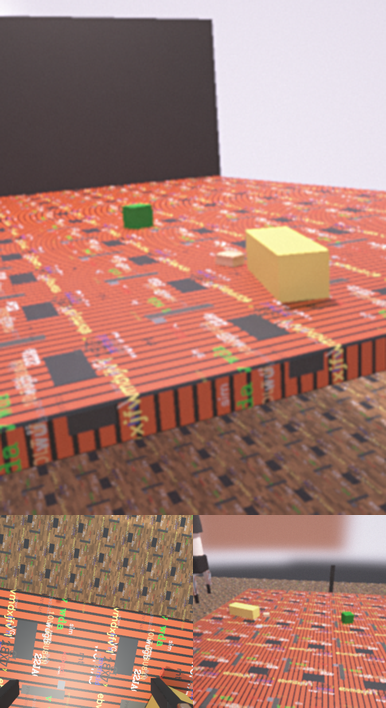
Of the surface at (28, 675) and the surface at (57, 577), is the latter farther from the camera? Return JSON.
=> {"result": true}
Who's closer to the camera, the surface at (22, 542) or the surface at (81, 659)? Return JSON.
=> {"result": "surface at (81, 659)"}
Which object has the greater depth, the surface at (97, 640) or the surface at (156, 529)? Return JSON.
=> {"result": "surface at (156, 529)"}
